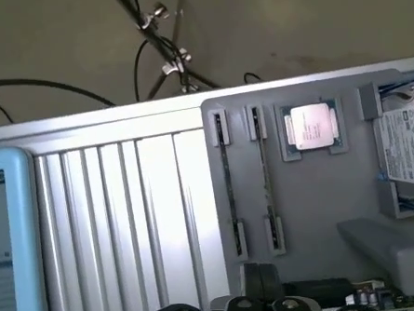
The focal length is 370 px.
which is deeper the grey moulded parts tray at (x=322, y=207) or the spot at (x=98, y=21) The spot at (x=98, y=21)
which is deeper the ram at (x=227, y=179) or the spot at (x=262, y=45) The spot at (x=262, y=45)
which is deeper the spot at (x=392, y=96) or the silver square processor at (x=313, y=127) The silver square processor at (x=313, y=127)
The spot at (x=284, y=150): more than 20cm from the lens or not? Yes
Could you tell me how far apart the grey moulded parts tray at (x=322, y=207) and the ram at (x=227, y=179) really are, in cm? Around 9.9cm
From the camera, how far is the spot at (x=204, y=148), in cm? Around 37.9cm
